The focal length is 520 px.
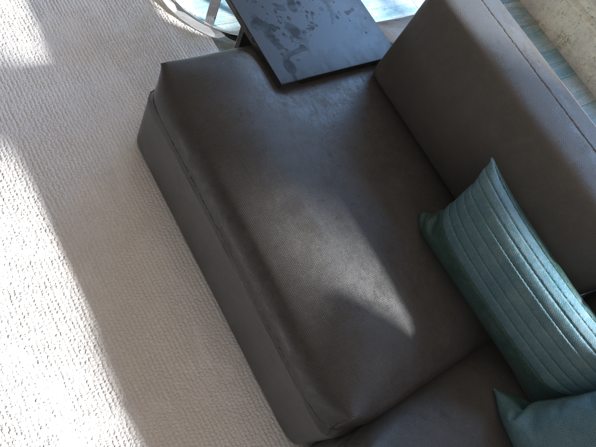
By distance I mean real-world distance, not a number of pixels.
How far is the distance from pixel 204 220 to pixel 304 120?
0.36m

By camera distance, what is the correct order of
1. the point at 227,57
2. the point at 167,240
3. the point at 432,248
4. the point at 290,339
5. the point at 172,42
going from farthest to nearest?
the point at 172,42 > the point at 167,240 > the point at 227,57 > the point at 432,248 > the point at 290,339

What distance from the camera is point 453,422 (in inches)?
43.5

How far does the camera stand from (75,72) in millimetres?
1580

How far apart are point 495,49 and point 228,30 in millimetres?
1022

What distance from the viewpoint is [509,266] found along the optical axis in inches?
43.5

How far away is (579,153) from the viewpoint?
1.13 m

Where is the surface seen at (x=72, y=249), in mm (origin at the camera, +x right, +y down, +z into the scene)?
(-592, 70, 1355)

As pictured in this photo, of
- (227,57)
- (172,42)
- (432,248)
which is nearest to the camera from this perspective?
(432,248)

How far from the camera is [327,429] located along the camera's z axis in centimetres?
115

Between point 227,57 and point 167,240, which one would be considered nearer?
point 227,57

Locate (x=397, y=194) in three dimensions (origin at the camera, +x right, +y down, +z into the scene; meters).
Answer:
(0.25, -0.07, 1.31)

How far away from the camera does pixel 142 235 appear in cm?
143

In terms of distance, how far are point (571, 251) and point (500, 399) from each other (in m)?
0.36

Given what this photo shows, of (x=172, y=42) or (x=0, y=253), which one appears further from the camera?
(x=172, y=42)

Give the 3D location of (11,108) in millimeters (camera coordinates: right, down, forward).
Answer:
(-809, -325, 1459)

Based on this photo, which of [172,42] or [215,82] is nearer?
[215,82]

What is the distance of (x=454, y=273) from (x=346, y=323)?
0.95 ft

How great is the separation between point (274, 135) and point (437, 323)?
59cm

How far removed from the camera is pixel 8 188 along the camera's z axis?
1.37m

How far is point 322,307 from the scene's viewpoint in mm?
1124

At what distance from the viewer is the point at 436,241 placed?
1.22m

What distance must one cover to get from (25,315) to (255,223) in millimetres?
612
